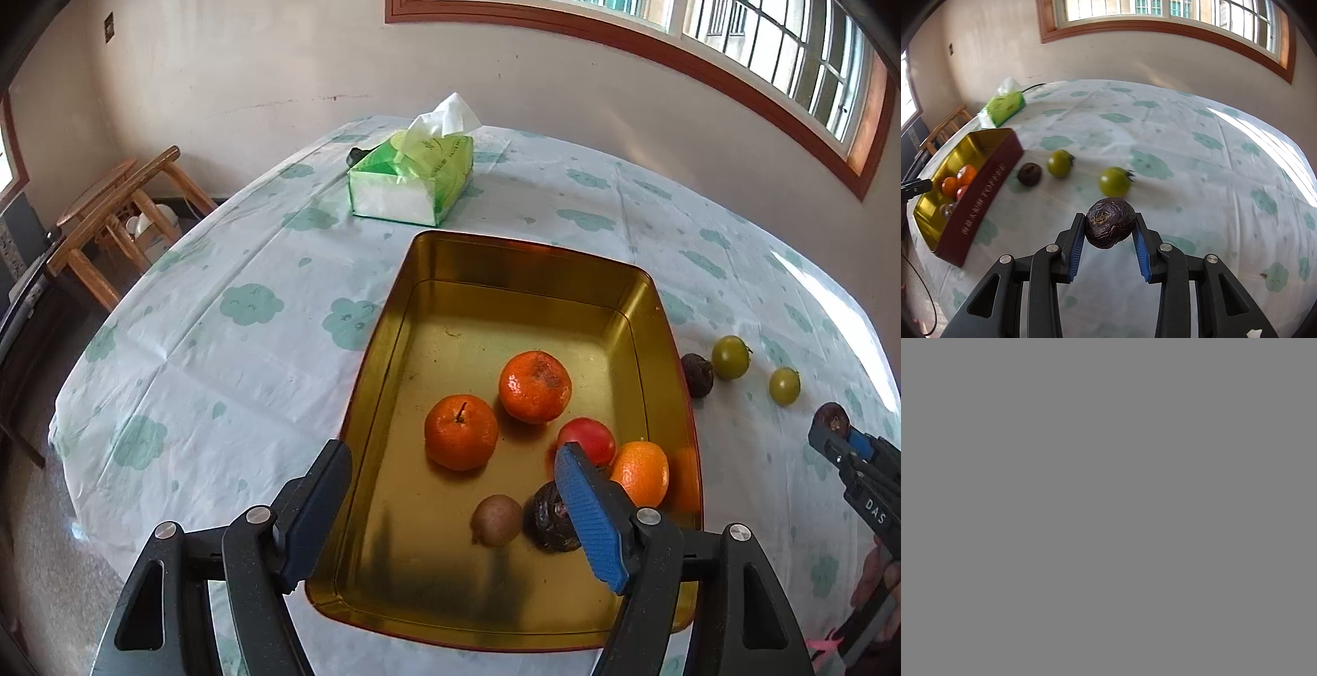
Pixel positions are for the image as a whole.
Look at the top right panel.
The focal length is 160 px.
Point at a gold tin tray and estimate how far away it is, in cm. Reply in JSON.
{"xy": [979, 137], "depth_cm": 26.3}
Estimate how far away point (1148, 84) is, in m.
0.752
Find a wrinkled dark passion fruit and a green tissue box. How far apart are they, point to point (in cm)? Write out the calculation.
Wrinkled dark passion fruit: at (1110, 223), depth ≈ 10.0 cm
Green tissue box: at (1001, 107), depth ≈ 33.7 cm
Difference across the image ≈ 36.5 cm
Depth difference = 33.7 − 10.0 = 23.7 cm
Distance = √(difference across the image² + depth difference²) = √(36.5² + 23.7²) = 43.5 cm
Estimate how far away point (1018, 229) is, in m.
0.164
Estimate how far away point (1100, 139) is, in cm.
26.4
